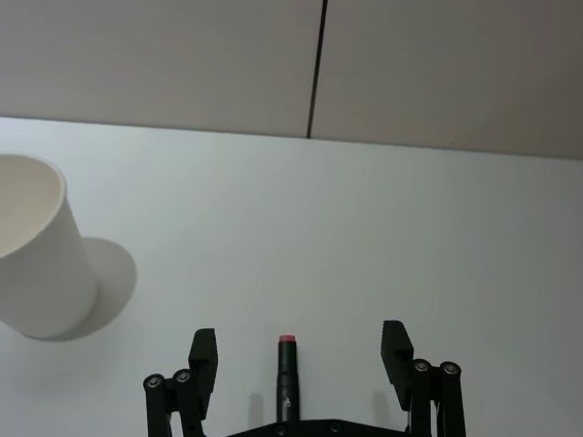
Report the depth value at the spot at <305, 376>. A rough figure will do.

roughly 30 centimeters

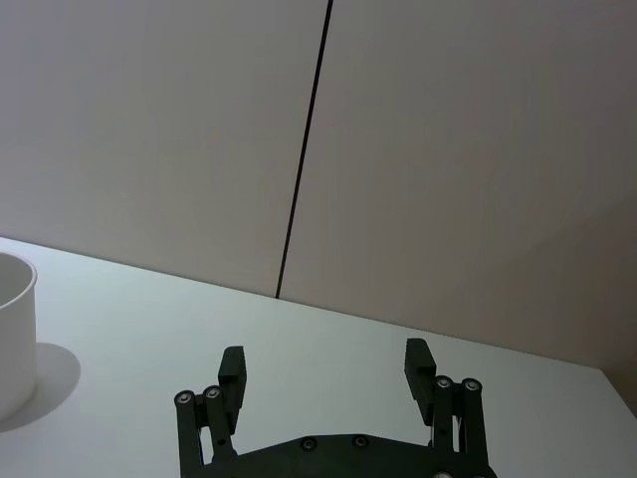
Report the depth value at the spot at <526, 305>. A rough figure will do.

roughly 47 centimeters

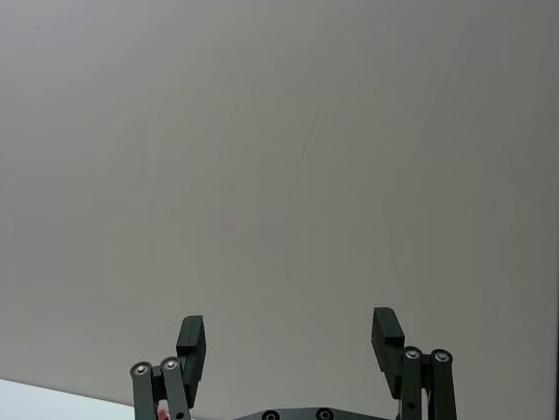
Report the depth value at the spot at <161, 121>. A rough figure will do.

roughly 41 centimeters

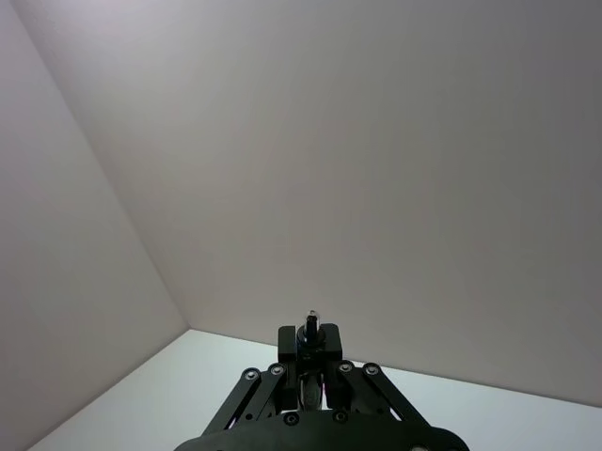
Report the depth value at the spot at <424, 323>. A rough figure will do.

roughly 49 centimeters

